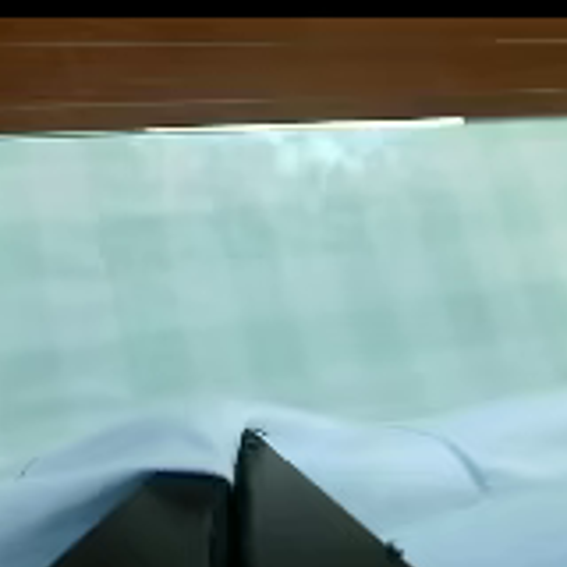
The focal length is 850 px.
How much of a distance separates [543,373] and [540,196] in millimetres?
148

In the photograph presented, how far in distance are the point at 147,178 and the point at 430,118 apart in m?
0.24

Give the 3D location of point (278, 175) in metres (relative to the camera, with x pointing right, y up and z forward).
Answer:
(-0.004, 0.073, 0.583)

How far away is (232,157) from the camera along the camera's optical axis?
22.61 inches

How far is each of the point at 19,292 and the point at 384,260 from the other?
24.6 cm

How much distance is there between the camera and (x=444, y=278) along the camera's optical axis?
602 mm

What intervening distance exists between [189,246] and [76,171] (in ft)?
0.27

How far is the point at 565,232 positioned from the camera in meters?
0.66

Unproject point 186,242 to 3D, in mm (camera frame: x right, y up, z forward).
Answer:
(-61, 26, 535)

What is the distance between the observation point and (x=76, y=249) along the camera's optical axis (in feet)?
1.65

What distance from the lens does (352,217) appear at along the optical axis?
1.947ft

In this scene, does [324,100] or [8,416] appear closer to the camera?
[8,416]

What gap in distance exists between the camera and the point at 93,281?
499 mm

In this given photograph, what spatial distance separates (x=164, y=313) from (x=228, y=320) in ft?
0.13

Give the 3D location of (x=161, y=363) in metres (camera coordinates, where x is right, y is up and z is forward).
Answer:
(-0.072, -0.047, 0.495)

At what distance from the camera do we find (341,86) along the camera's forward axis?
0.64 m

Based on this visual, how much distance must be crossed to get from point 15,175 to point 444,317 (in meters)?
0.30

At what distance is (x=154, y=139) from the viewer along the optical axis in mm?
555

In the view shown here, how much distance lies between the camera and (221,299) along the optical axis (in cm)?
52.8
